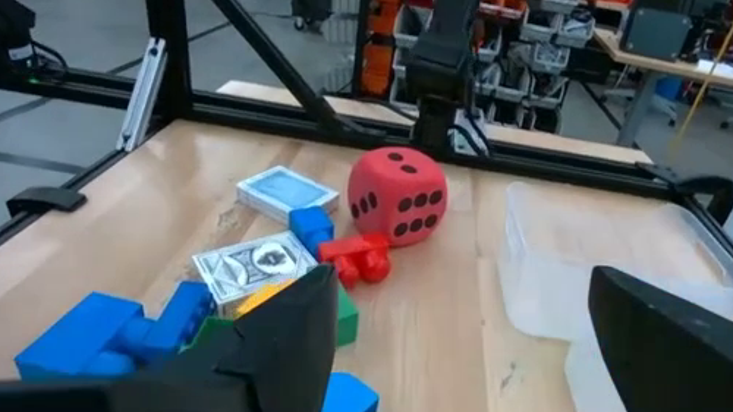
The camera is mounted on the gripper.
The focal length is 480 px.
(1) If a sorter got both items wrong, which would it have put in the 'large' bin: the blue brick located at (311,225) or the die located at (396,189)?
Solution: the blue brick
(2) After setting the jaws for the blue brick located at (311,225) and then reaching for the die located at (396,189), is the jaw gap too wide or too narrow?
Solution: too narrow
